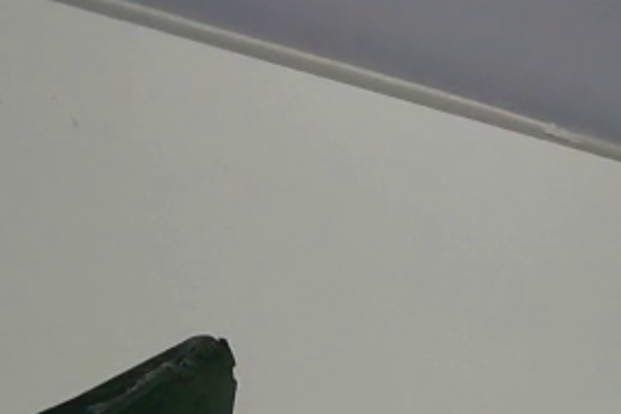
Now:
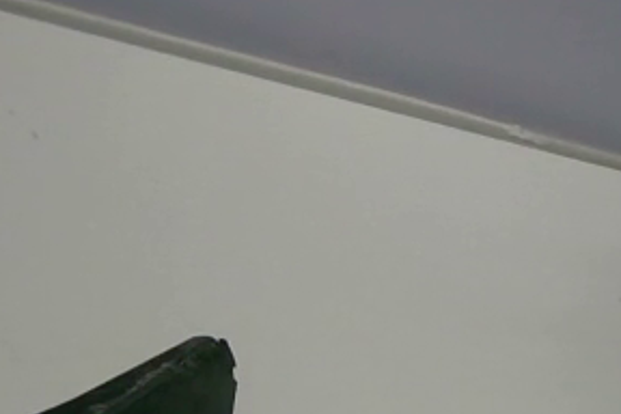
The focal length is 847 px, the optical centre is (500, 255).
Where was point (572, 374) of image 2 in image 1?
[598, 376]
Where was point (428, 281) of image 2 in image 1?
[455, 278]
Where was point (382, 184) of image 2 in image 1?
[413, 179]
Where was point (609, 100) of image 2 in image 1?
out of view
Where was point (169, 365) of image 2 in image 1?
on the gripper
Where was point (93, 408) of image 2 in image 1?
on the gripper
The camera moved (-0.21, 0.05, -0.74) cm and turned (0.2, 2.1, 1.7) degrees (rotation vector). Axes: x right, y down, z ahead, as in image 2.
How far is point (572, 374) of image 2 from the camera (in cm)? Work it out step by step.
Match in image 1: (598, 376)
Lens distortion: small
Corrected for the turn = (598, 376) rotated by (-0.2, -2.1, -1.7) degrees = (570, 376)
Parallax in x = 570 - 572 = -2 px, too small to triangulate
Depth ≈ 62.5 cm
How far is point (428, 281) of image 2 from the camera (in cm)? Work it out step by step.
Match in image 1: (455, 278)
Lens distortion: small
Corrected for the turn = (455, 278) rotated by (-0.2, -2.1, -1.7) degrees = (425, 283)
Parallax in x = 425 - 428 = -3 px, too small to triangulate
Depth ≈ 62.6 cm
